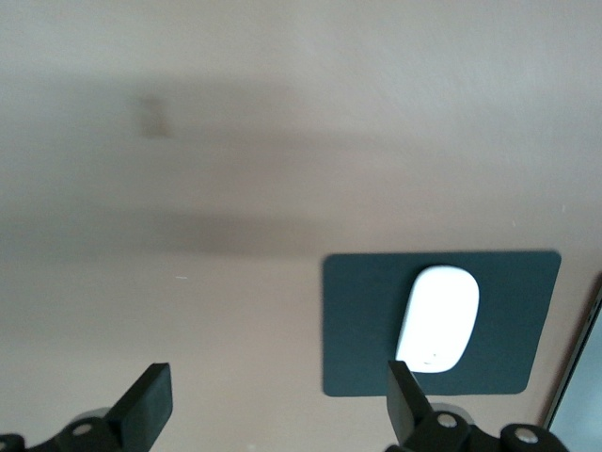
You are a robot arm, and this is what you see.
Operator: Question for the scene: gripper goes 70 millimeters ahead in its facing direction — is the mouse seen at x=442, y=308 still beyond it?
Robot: yes
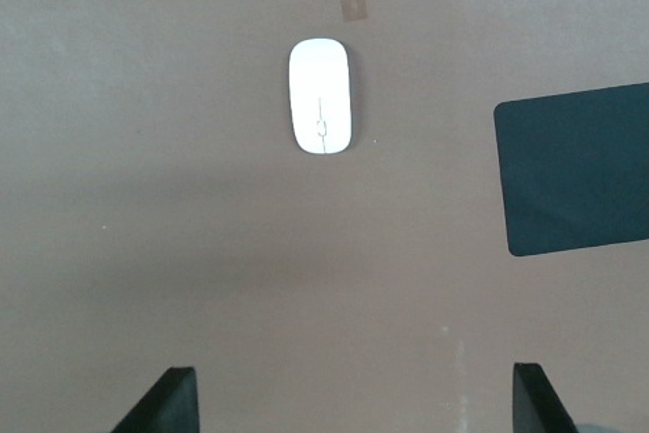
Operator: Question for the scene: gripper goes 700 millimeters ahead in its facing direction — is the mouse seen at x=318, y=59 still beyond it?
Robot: no
